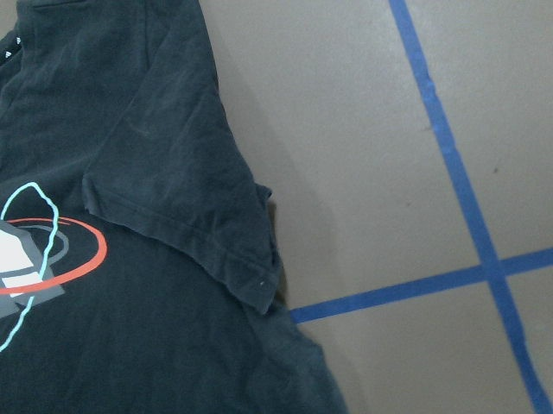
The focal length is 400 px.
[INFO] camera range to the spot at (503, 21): 253mm
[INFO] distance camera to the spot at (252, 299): 248mm
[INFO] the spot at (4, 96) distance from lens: 378mm
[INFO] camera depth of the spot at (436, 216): 248mm
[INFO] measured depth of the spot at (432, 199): 250mm
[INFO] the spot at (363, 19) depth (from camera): 282mm
